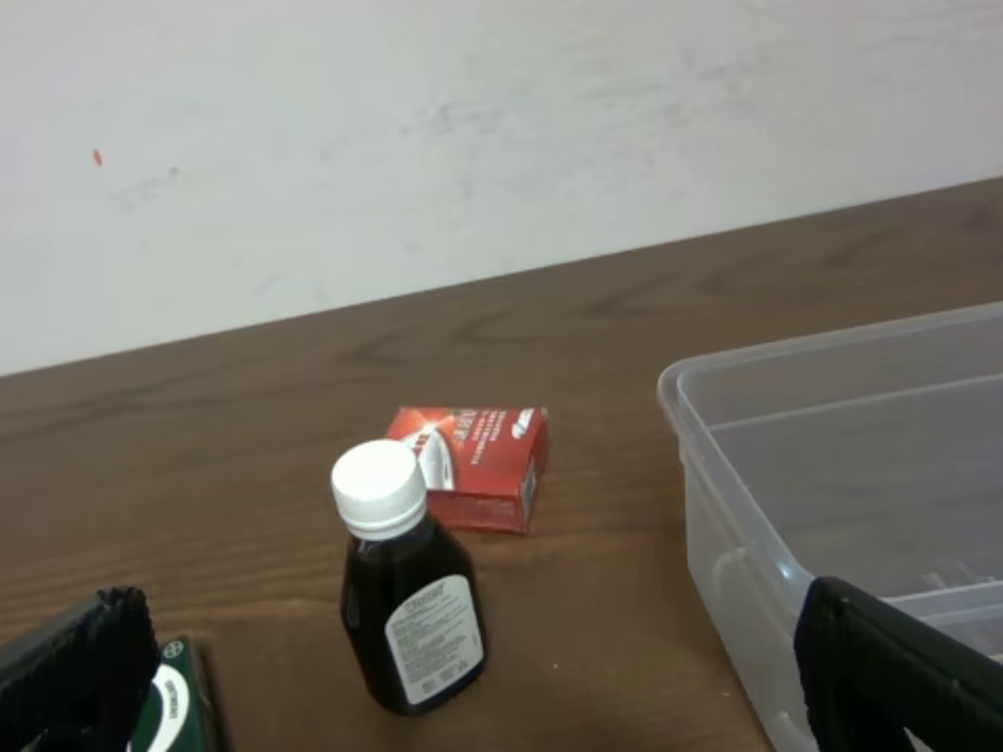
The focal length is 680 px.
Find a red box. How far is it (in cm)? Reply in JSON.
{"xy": [479, 445], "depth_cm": 35.1}
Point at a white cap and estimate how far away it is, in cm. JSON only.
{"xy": [377, 473], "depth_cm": 22.2}
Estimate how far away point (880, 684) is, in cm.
7.6
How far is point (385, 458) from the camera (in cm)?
22.7
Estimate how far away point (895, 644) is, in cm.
7.4
